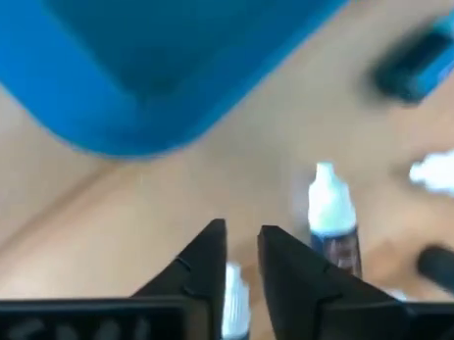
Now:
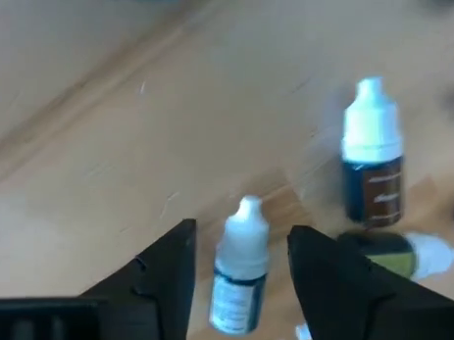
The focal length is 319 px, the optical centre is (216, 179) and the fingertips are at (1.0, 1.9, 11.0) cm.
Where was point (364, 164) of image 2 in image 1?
[326, 233]
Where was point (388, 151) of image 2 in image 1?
[344, 222]
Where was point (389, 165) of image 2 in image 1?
[347, 233]
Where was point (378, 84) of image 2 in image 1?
[330, 170]
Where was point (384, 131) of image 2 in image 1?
[340, 206]
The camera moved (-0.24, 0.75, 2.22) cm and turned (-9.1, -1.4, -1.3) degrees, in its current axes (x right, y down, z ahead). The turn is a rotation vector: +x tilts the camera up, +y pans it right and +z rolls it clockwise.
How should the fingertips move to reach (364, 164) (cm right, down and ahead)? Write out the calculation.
In image 1: (326, 233)
Lens distortion: small
With the camera's turn undone = (326, 233) rotated by (9.1, 1.4, 1.3) degrees = (332, 185)
Disparity in x = 332 - 364 = -32 px
Pixels from centre = 332 - 216 = 116 px
Depth = (focal length · move right - pixels from centre · move ahead) / disparity = (319 · (-0.24) - 116 · 2.22) / (-32) = (-76.56 - 257.52) / (-32) = -334.08 / (-32) = 10.4 cm
Right of the camera = (x - centre x) · depth / focal length = (364 - 216) · 10.4 / 319 = 4.8 cm
Down from the camera = (y - centre y) · depth / focal length = (164 - 179) · 10.4 / 319 = -0.5 cm
From the fingertips = (right, down, depth) - fingertips = (4.8, -0.5, 10.4) - (1.0, 1.9, 11.0) = (3.8, -2.4, -0.6) cm
Would the fingertips close on that exact spot? no
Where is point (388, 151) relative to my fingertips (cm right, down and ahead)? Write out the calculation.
In image 1: (344, 222)
Lens distortion: small
With the camera's turn undone = (344, 222) rotated by (9.1, 1.4, 1.3) degrees = (351, 174)
Disparity in x = 351 - 388 = -37 px
Pixels from centre = 351 - 216 = 135 px
Depth = (focal length · move right - pixels from centre · move ahead) / disparity = (319 · (-0.24) - 135 · 2.22) / (-37) = (-76.56 - 299.7) / (-37) = -376.26 / (-37) = 10.2 cm
Right of the camera = (x - centre x) · depth / focal length = (388 - 216) · 10.2 / 319 = 5.5 cm
Down from the camera = (y - centre y) · depth / focal length = (151 - 179) · 10.2 / 319 = -0.9 cm
From the fingertips = (right, down, depth) - fingertips = (5.5, -0.9, 10.2) - (1.0, 1.9, 11.0) = (4.5, -2.8, -0.8) cm
Would the fingertips close on that exact spot? no
